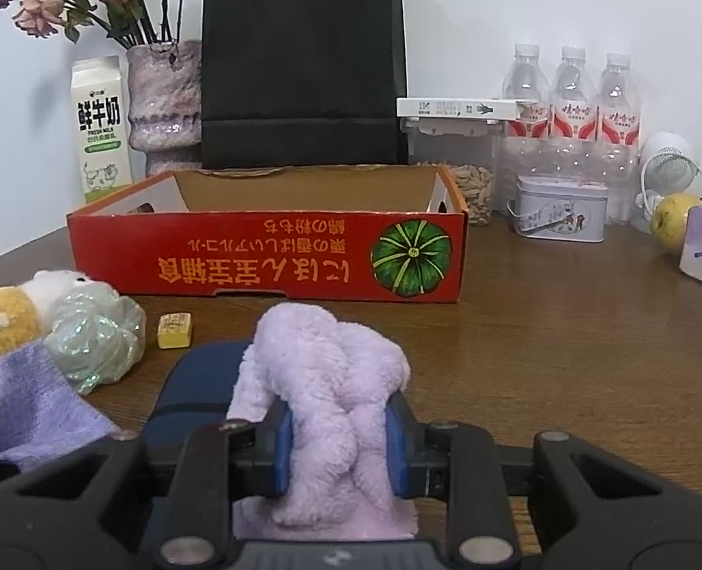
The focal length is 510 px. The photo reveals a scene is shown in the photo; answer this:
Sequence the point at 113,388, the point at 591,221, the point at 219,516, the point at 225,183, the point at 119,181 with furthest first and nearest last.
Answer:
1. the point at 119,181
2. the point at 225,183
3. the point at 591,221
4. the point at 113,388
5. the point at 219,516

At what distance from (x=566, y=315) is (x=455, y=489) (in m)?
0.32

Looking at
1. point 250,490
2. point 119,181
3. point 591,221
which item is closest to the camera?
point 250,490

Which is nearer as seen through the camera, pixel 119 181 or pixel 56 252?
pixel 56 252

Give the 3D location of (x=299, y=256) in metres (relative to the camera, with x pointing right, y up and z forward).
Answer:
(-0.038, 0.021, 0.373)

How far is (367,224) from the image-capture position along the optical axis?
358 mm

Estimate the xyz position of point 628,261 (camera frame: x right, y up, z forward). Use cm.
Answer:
(28.7, 2.4, 46.9)

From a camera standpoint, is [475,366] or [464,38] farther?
[464,38]

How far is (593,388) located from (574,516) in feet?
0.76

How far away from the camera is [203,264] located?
38.3 centimetres

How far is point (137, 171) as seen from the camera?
68.7cm

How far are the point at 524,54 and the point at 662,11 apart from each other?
22.3 cm

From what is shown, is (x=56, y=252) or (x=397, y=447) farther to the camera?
(x=56, y=252)

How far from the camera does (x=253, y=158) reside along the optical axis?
61.0 cm

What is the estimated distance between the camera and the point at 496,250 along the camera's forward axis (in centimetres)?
50.1

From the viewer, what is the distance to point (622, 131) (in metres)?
0.55

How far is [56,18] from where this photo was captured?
511mm

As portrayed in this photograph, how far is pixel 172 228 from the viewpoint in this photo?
37.2cm

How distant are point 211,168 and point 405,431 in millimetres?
585

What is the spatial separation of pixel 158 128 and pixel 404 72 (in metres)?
0.33

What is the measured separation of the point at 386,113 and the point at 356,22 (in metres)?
0.11

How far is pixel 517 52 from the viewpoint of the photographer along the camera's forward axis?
0.57 meters

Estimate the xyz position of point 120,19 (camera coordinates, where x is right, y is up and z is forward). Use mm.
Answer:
(-313, 363, 574)
